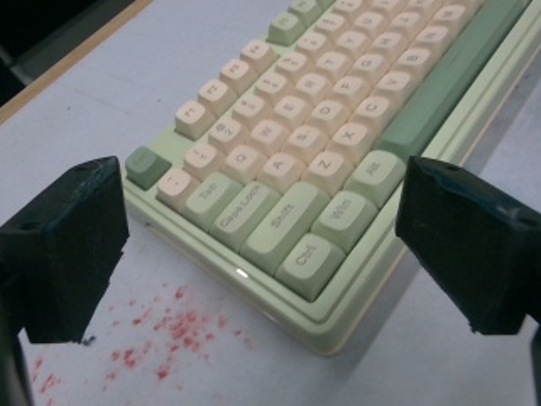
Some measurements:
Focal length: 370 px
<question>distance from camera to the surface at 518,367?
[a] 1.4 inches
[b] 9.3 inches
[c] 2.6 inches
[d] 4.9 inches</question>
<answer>[d] 4.9 inches</answer>
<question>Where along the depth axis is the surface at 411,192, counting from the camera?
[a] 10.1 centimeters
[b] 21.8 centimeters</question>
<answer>[a] 10.1 centimeters</answer>
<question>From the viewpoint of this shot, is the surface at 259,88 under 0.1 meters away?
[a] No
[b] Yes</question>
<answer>[a] No</answer>
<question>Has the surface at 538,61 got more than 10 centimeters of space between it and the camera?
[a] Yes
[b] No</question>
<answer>[a] Yes</answer>
